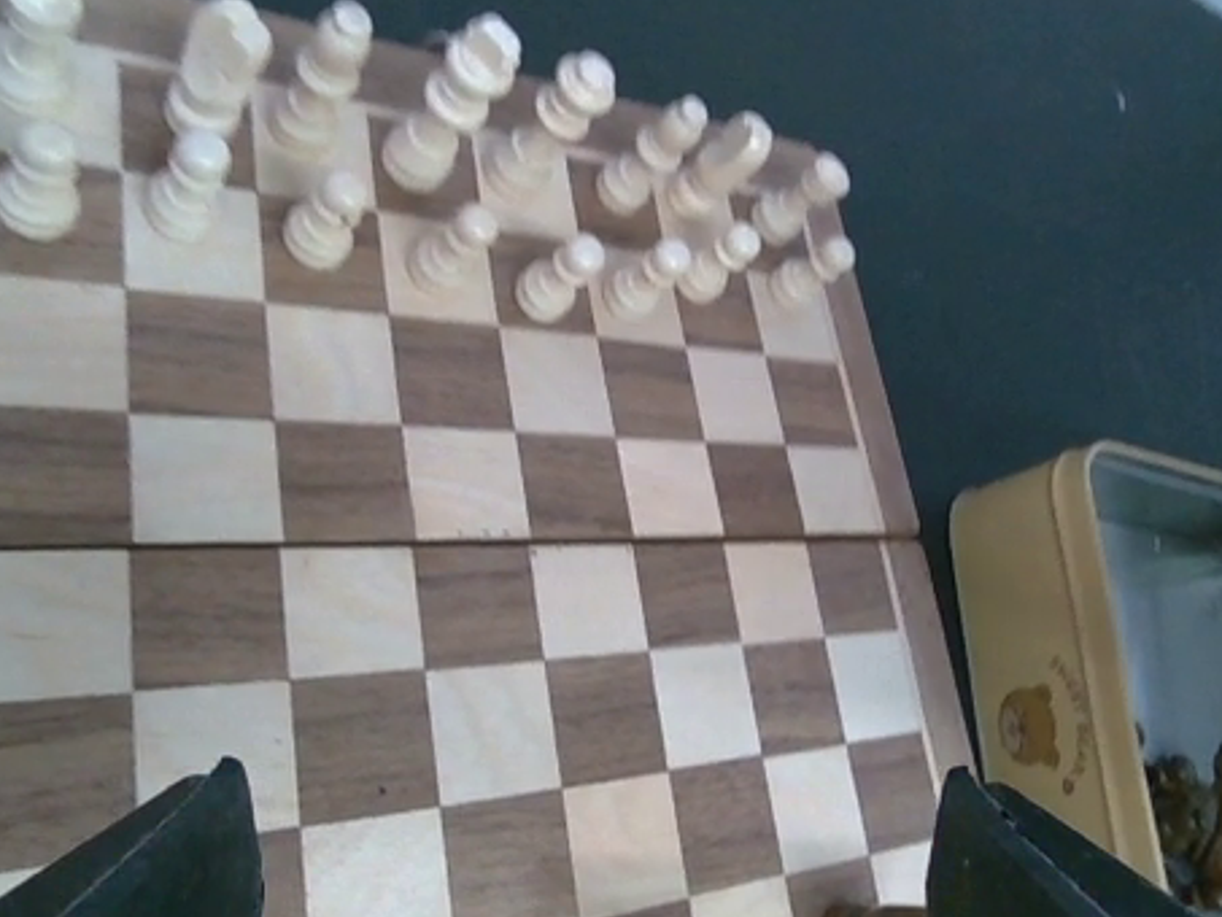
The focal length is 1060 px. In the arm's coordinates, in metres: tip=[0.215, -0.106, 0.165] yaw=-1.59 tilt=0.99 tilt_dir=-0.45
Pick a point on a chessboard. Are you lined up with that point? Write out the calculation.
Chessboard: pixel (548, 613)
Where the gripper would land if lowered vertically: (219, 882)
Offset right in the image: about 0.069 m
Offset up in the image: about 0.064 m
Image right, in the arm's axes = (cos(yaw), sin(yaw)) = (cos(-1.59), sin(-1.59)) = (-0.019, -1.000)
Image up, in the arm's axes = (-sin(yaw), cos(yaw)) = (1.000, -0.019)
Move = offset right * image right + offset up * image up = 0.069 * (-0.019, -1.000) + 0.064 * (1.000, -0.019) = (0.063, -0.070) m
New position = tip + move = (0.215, -0.106) + (0.063, -0.070) = (0.278, -0.176) m
Distance to move = sqrt(0.063^2 + (-0.070)^2) = 0.094 m
Lined up (within 0.02 m)? 0.094 >= 0.02, so no
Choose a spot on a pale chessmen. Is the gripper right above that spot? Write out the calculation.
Pale chessmen: pixel (333, 57)
Where the gripper would land if lowered vertically: (219, 882)
Offset right in the image: about -0.009 m (measured in the arm's xy plane; from this camera angle, the point appears right of the landing spot)
Offset up in the image: about 0.173 m
Image right, in the arm's axes = (cos(yaw), sin(yaw)) = (cos(-1.59), sin(-1.59)) = (-0.019, -1.000)
Image up, in the arm's axes = (-sin(yaw), cos(yaw)) = (1.000, -0.019)
Move = offset right * image right + offset up * image up = -0.009 * (-0.019, -1.000) + 0.173 * (1.000, -0.019) = (0.173, 0.006) m
New position = tip + move = (0.215, -0.106) + (0.173, 0.006) = (0.388, -0.100) m
Distance to move = sqrt(0.173^2 + 0.006^2) = 0.173 m
Lined up (within 0.02 m)? 0.173 >= 0.02, so no
